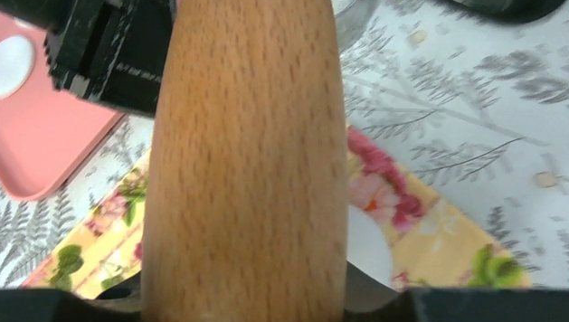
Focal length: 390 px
<question>So how far away from us is the spot at pixel [413, 150] in this picture?</question>
<answer>Around 22.8 cm.</answer>
<question>dist the spot at pixel [541, 215] to the spot at pixel [111, 62]?</question>
<answer>Around 22.8 cm.</answer>
<question>How much distance separates the camera from the spot at pixel [541, 215]?</question>
<answer>Around 20.2 cm.</answer>
